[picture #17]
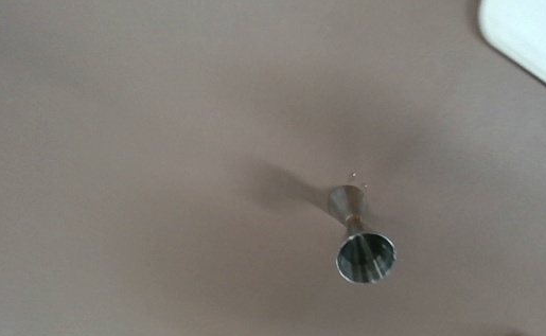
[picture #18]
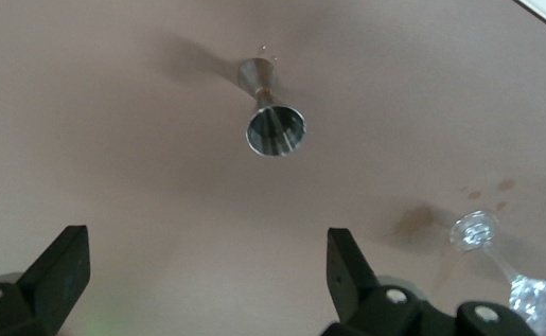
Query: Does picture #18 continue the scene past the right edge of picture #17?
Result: yes
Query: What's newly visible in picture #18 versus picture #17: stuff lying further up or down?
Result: down
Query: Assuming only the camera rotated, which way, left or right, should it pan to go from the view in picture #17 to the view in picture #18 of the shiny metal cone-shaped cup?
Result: right
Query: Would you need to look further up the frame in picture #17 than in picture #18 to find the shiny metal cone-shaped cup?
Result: no
